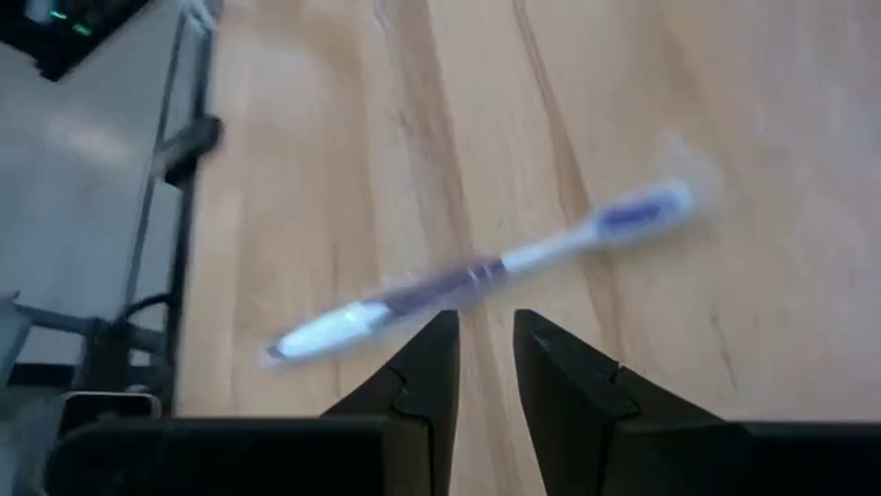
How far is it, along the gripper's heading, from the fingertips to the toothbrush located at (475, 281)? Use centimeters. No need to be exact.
6 cm more.

